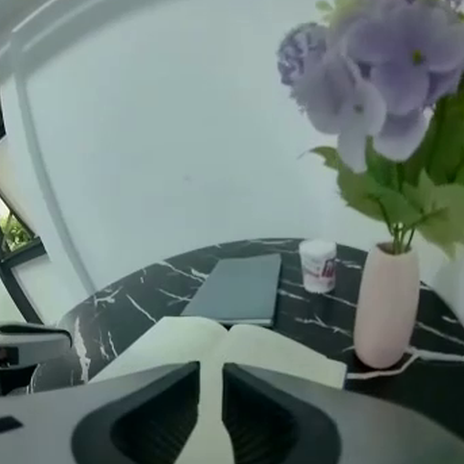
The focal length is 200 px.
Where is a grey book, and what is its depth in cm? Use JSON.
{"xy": [238, 294], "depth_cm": 35.1}
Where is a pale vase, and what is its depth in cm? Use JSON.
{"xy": [386, 317], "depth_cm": 13.9}
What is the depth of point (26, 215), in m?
1.147
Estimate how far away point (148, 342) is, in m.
0.304
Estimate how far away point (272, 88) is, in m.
0.489
